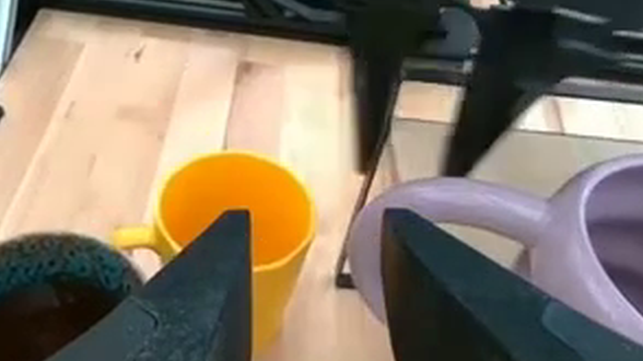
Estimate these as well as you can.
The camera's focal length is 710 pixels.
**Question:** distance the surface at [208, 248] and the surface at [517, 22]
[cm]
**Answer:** 20.0 cm

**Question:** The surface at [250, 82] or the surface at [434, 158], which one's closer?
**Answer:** the surface at [434, 158]

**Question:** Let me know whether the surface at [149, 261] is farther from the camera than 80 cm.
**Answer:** nope

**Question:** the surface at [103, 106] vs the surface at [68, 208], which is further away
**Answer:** the surface at [103, 106]

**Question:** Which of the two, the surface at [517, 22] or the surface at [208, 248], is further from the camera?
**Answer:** the surface at [517, 22]

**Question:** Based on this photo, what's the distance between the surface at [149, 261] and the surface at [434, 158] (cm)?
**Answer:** 18.4 cm

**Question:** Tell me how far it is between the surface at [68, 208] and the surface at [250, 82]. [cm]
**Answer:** 20.5 cm

